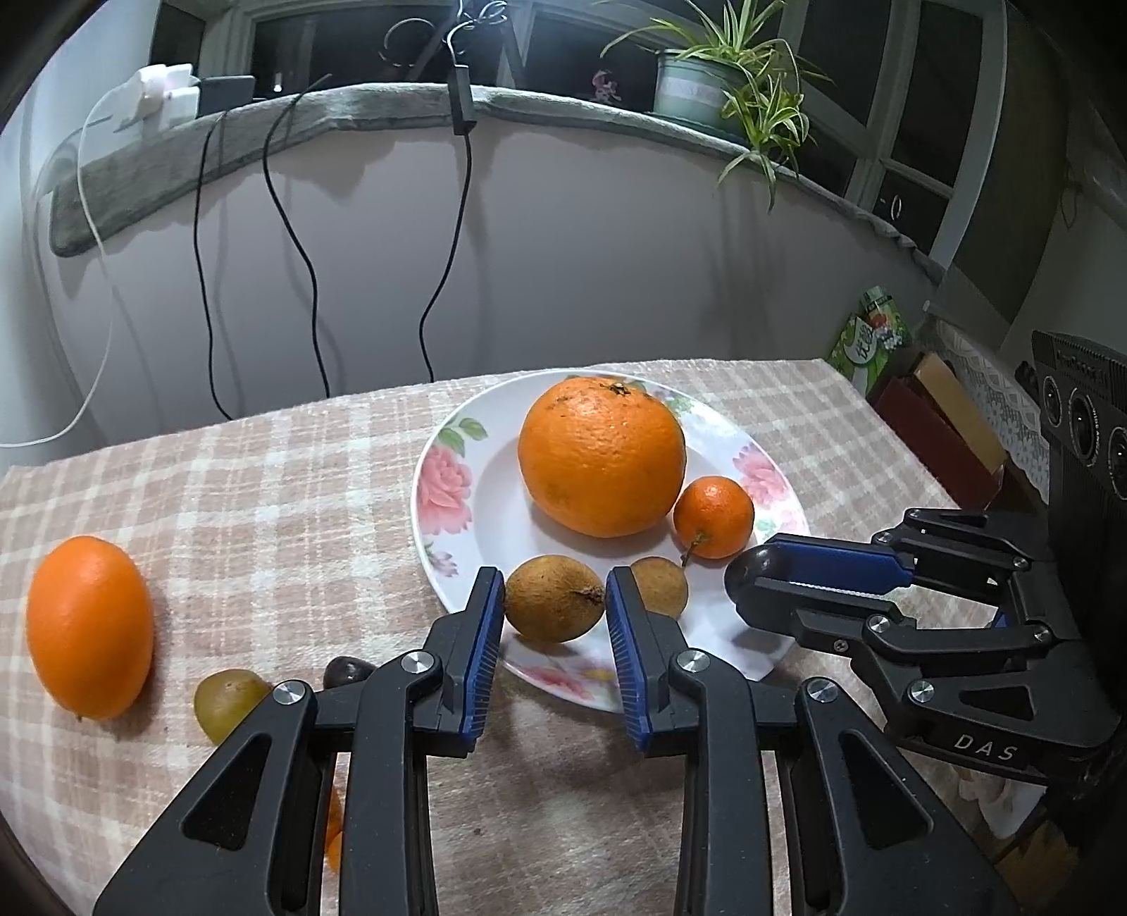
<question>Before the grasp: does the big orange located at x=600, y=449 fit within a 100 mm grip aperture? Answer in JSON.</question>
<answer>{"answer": true}</answer>
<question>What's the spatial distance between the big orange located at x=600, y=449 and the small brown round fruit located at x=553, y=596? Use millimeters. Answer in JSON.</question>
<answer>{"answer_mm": 64}</answer>
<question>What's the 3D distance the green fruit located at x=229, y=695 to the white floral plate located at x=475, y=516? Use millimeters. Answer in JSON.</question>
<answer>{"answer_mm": 122}</answer>
